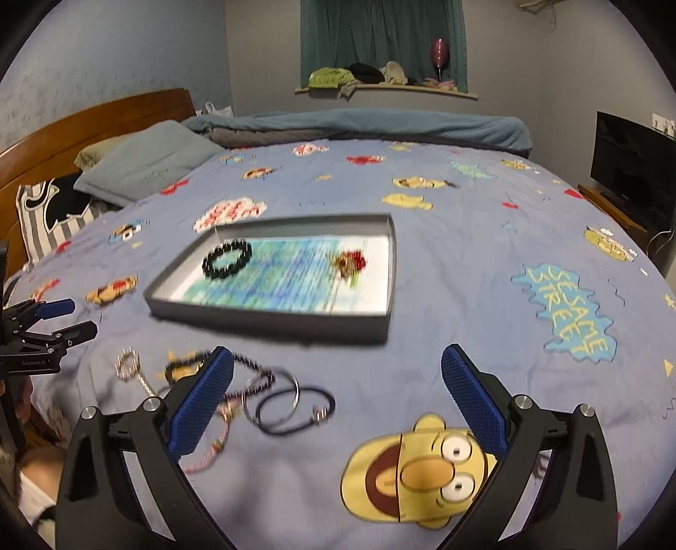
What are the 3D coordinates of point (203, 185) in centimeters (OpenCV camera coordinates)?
(-41.0, -28.7, 70.8)

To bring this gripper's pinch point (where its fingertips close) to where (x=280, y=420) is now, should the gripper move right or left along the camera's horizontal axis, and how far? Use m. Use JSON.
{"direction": "left", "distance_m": 0.042}

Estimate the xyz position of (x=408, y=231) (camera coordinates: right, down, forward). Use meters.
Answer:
(0.111, -0.069, 0.374)

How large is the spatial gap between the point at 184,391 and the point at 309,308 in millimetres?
197

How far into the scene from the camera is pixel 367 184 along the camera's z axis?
22.37 inches

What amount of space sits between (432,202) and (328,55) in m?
2.511

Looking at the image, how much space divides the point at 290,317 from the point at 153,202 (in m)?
0.708

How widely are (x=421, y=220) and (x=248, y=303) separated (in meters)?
0.293

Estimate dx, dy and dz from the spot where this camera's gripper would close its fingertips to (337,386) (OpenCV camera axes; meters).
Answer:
(0.001, 0.047, 0.060)

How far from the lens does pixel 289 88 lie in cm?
188.5

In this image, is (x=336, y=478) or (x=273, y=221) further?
(x=273, y=221)

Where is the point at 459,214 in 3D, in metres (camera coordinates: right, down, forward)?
(0.220, -0.111, 0.414)

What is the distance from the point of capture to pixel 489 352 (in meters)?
0.192

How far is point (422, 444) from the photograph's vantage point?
146 millimetres

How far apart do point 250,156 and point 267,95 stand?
160.0 centimetres

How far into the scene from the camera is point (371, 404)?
0.174 m

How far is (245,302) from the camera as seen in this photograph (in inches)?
11.17

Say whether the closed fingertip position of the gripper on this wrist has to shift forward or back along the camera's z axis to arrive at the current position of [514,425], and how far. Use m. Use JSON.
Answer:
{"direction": "back", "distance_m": 0.076}

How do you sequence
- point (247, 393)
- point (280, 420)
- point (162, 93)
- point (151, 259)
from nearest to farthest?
1. point (280, 420)
2. point (247, 393)
3. point (151, 259)
4. point (162, 93)

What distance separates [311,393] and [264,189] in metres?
0.545

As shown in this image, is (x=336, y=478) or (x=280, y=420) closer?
(x=336, y=478)

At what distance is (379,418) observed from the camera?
165 mm

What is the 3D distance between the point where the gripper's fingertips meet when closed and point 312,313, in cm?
8.1

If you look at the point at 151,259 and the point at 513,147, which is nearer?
the point at 151,259

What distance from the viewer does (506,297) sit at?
9.54 inches

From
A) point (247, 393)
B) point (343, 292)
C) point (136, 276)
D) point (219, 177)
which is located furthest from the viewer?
point (219, 177)

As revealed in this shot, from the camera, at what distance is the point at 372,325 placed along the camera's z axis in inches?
8.05
